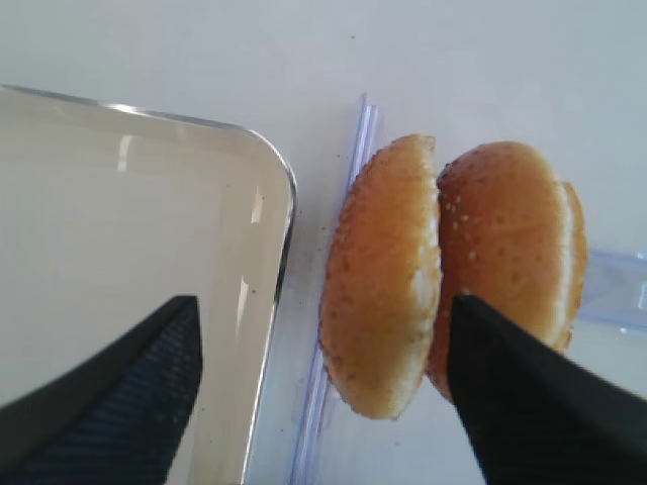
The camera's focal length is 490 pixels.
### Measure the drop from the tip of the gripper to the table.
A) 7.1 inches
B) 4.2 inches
B

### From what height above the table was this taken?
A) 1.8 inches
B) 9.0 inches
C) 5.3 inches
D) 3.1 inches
B

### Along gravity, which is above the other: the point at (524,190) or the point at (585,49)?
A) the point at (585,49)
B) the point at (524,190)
B

